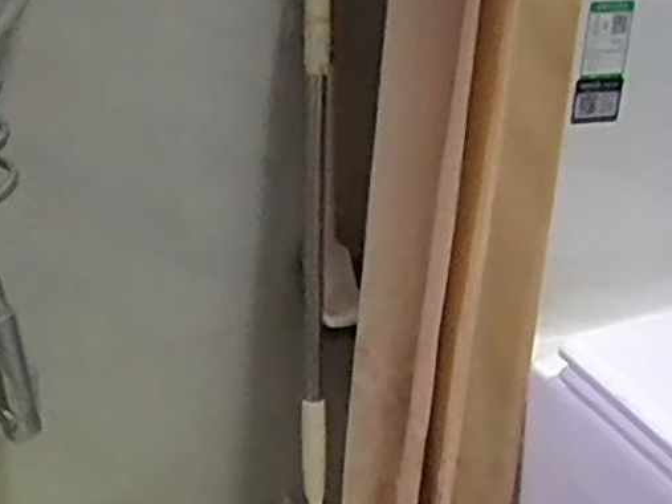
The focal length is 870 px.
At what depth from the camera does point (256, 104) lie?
0.826 m

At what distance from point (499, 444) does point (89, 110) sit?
51.0cm

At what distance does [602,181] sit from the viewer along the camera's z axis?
3.714ft

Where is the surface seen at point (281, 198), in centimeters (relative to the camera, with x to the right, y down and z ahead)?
(-5.3, -5.2, 85.8)

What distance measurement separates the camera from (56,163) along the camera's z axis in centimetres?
83.8

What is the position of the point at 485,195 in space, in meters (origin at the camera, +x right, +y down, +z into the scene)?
(0.130, -0.049, 0.759)

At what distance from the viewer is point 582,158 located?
110.3 centimetres

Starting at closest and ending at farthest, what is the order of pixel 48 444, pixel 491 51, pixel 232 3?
pixel 491 51
pixel 232 3
pixel 48 444

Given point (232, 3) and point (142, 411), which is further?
point (142, 411)

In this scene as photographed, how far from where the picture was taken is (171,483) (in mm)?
1010

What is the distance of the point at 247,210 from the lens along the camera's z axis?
0.872 m

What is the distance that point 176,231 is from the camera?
2.902ft

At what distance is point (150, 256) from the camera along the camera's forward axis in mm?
897

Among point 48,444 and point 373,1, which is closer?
point 373,1

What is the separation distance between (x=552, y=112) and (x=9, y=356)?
52.7 centimetres

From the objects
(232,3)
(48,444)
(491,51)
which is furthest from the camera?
(48,444)

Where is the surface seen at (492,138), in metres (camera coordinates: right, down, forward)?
(0.131, -0.095, 0.733)

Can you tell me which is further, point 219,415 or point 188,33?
point 219,415

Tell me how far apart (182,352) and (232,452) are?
14.8 cm

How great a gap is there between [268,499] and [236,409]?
13.3cm

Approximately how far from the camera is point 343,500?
2.958 feet

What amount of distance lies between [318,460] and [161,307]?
0.760ft

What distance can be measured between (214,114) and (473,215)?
0.263m
